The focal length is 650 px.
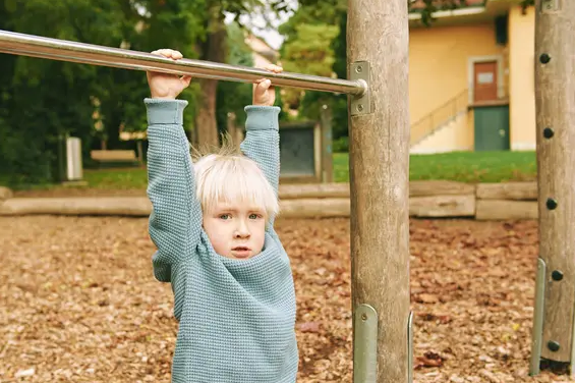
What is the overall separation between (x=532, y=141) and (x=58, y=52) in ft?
59.3

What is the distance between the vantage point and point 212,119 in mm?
14449

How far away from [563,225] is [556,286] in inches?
11.0

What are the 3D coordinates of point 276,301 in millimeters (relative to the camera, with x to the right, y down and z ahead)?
(-30, 297, 1778)

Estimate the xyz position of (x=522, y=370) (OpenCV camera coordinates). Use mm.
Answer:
(1088, 827, 3019)

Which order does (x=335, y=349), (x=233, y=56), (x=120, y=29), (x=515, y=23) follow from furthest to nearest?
(x=233, y=56) > (x=515, y=23) > (x=120, y=29) > (x=335, y=349)

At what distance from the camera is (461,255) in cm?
540

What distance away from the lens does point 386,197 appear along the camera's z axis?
1.92 meters

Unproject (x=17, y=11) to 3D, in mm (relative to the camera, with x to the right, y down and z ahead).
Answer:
(-4202, -2799, 10248)

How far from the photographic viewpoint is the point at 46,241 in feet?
22.1

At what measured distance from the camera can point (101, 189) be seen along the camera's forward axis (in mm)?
11536

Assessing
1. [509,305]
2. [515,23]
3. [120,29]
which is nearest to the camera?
[509,305]

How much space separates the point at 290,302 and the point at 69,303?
3.12 metres

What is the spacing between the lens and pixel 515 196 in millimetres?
6294

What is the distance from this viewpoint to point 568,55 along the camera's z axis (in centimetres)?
280

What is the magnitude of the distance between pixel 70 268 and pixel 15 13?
6385 millimetres

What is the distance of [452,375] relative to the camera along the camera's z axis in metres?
2.98

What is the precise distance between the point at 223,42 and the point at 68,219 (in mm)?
7271

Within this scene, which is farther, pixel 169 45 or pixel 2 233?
pixel 169 45

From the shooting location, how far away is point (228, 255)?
1734mm

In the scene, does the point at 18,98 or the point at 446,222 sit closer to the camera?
the point at 446,222

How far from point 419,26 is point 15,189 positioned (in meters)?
13.3

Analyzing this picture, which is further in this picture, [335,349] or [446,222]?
[446,222]
